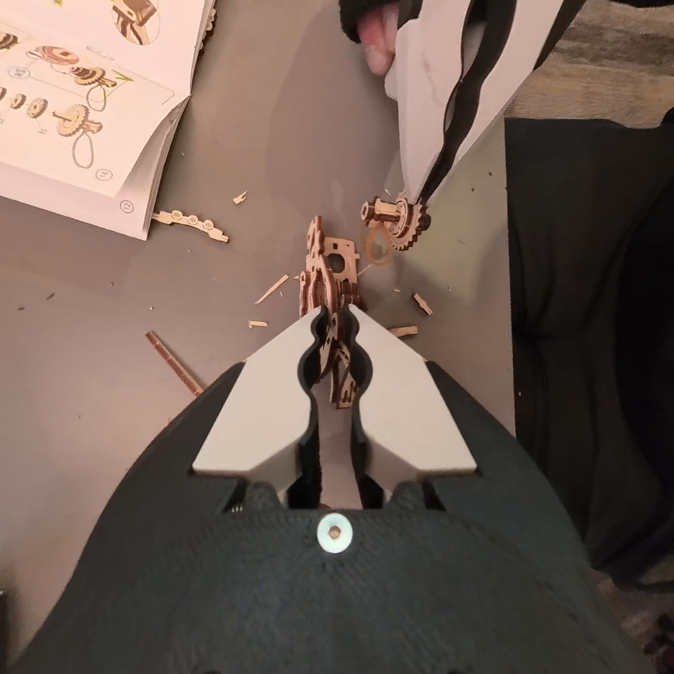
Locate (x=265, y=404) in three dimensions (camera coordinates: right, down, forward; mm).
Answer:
(-20, 19, 79)

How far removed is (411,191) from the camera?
141 millimetres

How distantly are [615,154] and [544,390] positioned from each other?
22.8 cm

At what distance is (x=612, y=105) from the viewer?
1.073m

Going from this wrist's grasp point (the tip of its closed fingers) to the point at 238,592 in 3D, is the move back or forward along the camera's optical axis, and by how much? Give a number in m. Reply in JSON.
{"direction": "back", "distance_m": 0.109}

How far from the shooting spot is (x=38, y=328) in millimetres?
154

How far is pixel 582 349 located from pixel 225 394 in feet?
1.050

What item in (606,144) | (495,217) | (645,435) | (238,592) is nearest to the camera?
(238,592)

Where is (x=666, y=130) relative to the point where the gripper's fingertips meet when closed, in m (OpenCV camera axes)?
(0.311, -0.179, 0.115)

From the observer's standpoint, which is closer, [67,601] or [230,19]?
[67,601]

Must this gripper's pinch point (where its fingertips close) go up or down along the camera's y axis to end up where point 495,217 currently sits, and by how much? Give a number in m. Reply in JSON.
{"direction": "up", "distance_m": 0.073}

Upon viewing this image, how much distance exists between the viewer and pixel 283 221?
17.9 centimetres

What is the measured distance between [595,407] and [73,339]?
0.395 meters

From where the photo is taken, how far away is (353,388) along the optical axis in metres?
0.160

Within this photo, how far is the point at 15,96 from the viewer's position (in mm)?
127

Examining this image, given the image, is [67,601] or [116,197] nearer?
[67,601]

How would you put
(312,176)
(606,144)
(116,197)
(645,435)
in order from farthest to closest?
1. (606,144)
2. (645,435)
3. (312,176)
4. (116,197)

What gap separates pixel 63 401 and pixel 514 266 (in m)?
0.366

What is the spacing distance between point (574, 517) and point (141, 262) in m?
0.406

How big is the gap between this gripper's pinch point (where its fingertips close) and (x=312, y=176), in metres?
0.094

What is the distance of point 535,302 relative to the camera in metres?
0.285

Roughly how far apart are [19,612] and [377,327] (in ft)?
0.832

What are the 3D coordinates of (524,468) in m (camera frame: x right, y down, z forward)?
(0.042, 0.030, 0.063)

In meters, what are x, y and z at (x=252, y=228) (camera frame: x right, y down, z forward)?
(-0.052, -0.067, 0.175)

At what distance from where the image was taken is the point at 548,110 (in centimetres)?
101.7

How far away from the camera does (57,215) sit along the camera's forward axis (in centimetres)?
15.3

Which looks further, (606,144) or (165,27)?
(606,144)
